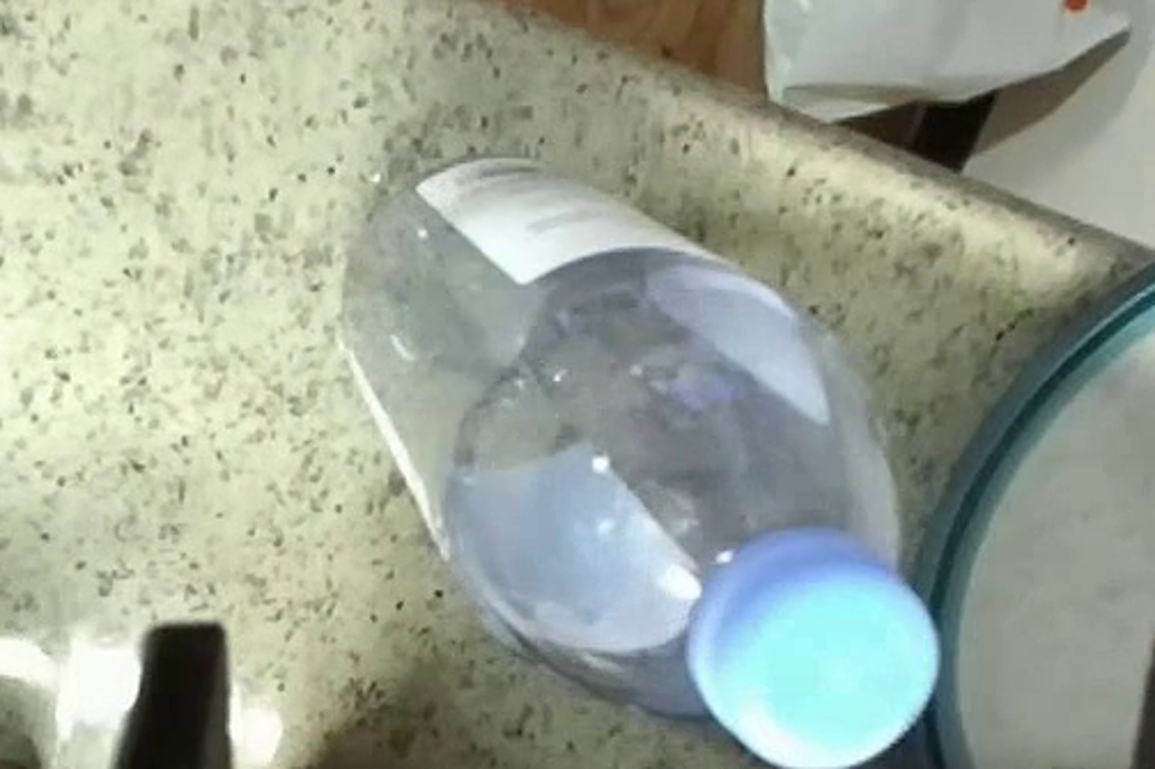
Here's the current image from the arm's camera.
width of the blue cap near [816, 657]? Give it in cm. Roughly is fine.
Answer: Somewhere near 3cm.
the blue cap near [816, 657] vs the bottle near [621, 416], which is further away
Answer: Probably the bottle.
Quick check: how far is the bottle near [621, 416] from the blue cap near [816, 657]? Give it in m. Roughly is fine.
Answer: Looks like 0.06m.
